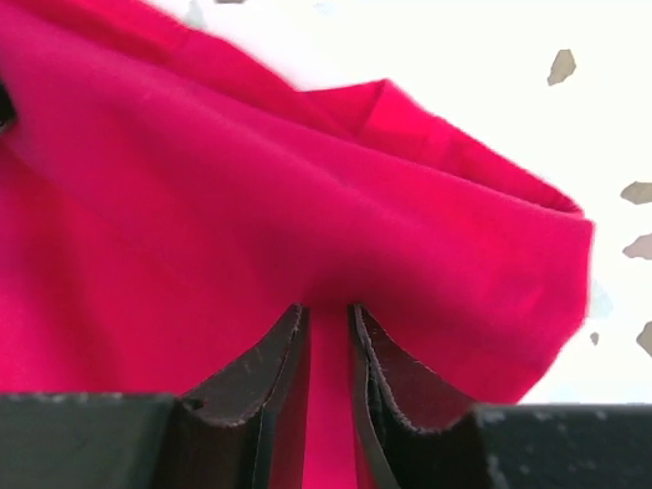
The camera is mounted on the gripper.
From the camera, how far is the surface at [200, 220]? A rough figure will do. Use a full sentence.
Measured from the camera, the surface at [200, 220] is 161 mm away.
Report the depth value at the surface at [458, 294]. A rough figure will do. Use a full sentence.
The estimated depth of the surface at [458, 294] from the camera is 146 mm.
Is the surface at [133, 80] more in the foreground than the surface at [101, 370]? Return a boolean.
true
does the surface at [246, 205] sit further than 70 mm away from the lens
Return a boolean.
true
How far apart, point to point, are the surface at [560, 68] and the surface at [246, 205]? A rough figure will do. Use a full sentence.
Measured in 3D, the distance from the surface at [560, 68] to the surface at [246, 205] is 114 mm.
